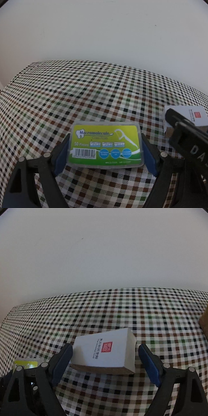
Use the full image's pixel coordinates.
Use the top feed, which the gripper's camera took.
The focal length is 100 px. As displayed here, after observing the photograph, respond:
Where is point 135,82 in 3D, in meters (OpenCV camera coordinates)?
(0.069, -0.048, 0.205)

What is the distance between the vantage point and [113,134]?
0.096 m

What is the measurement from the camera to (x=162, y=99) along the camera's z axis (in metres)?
0.174

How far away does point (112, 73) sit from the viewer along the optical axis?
225mm

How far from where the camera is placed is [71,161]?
0.079 meters

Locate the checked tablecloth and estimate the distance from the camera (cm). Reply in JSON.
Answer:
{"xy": [76, 96], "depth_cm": 17.2}

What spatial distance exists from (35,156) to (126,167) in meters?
0.119

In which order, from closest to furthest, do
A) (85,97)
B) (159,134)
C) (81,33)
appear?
(159,134) → (85,97) → (81,33)

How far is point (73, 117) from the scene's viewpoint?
0.143 meters

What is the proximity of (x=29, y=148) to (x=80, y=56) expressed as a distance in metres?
0.281

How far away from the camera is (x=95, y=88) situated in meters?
0.187

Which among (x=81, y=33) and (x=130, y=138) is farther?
(x=81, y=33)

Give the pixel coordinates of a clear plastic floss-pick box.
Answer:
[106, 144]

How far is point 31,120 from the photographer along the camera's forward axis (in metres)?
0.134

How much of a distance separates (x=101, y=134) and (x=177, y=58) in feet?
0.921

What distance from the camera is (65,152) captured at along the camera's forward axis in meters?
0.082

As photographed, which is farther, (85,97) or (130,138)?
(85,97)

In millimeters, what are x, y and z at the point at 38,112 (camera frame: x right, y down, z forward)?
(-116, 14, 146)

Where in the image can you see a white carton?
(188, 114)

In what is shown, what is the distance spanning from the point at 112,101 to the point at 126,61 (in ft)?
0.517
